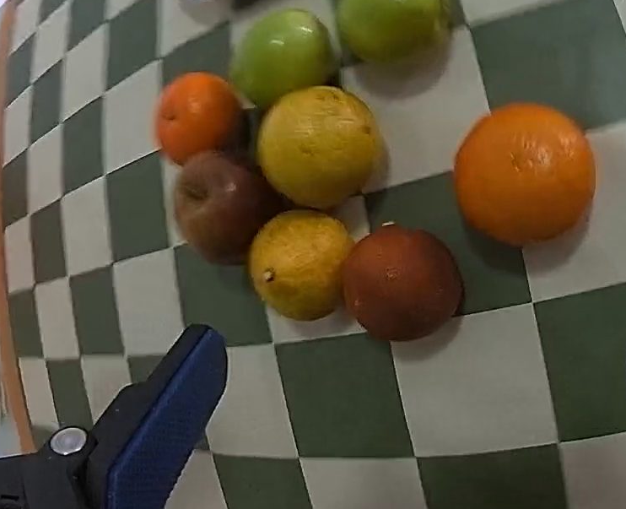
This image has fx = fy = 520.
the spot at pixel <187, 208> depth - 11in
the spot at pixel <448, 305> range from camera - 9in
camera-to-spot at pixel <531, 353> distance - 9in
the spot at pixel <594, 217> depth value - 8in
farther from camera (the spot at pixel <124, 177> vs the spot at pixel <550, 191>) - The spot at pixel <124, 177>
depth of the spot at pixel <101, 369> - 17in
d(the spot at pixel <448, 305>, the spot at pixel <594, 217>) - 3in
